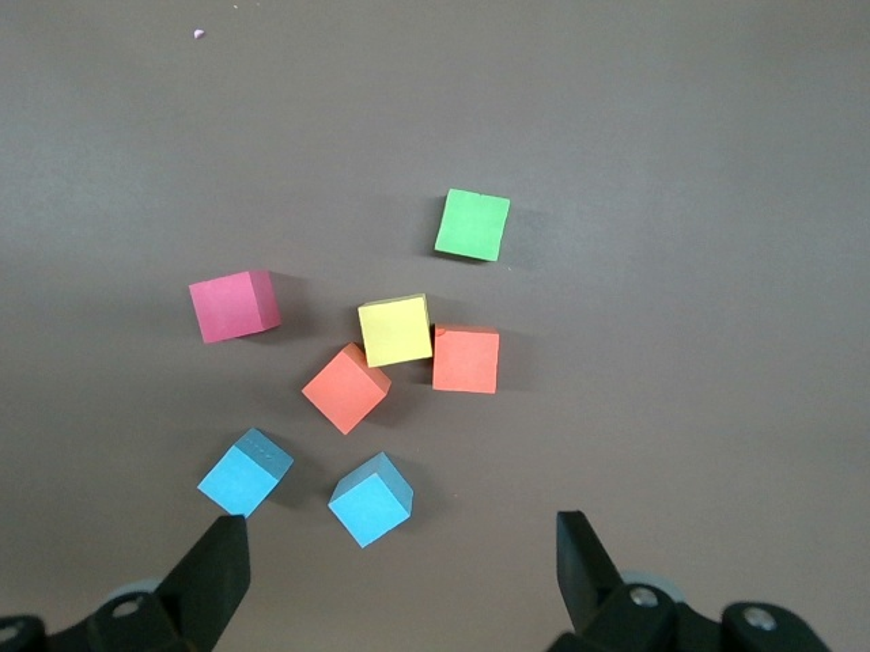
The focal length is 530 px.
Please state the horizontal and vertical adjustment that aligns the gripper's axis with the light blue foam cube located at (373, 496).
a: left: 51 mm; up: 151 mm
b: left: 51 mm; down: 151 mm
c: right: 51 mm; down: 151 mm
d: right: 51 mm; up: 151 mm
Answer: b: left: 51 mm; down: 151 mm
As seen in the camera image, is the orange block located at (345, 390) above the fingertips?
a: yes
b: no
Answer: a: yes
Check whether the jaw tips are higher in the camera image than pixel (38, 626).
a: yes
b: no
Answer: a: yes
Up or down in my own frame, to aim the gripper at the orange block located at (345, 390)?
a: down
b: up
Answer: a: down
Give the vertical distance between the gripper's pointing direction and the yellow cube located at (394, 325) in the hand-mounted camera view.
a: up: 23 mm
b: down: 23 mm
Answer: a: up: 23 mm
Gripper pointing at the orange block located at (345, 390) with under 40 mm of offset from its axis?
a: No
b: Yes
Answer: a: No
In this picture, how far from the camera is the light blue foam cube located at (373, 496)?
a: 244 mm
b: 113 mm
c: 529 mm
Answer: c: 529 mm
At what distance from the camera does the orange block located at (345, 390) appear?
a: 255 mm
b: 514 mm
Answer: b: 514 mm
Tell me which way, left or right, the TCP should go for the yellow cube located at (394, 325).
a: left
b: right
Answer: a: left
